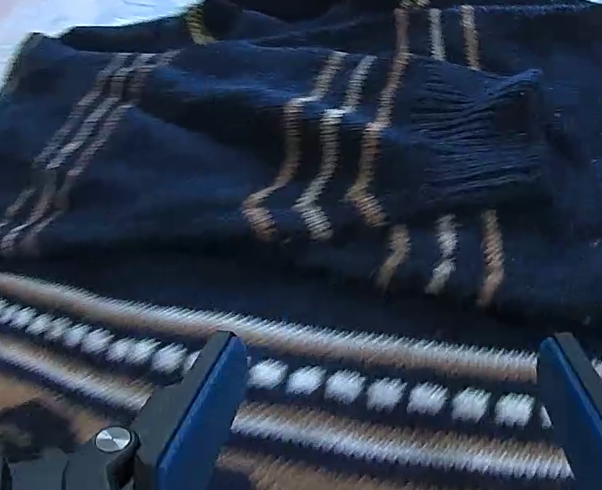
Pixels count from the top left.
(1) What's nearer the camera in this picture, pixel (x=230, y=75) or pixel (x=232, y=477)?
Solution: Comparing how far pixel (x=230, y=75) and pixel (x=232, y=477) are from the camera, the nearer is pixel (x=232, y=477).
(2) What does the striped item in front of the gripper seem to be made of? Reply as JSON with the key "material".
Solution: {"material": "knitted yarn"}
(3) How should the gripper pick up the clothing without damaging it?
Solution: Pinch a fold gently, without snagging the knit.
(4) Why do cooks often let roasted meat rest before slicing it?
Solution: Resting helps the meat hold on to its juices when it is cut.
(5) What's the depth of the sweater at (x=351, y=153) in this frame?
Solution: From the lens, the sweater at (x=351, y=153) is about 0.196 m away.
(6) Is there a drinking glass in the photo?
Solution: No, there isn't one.
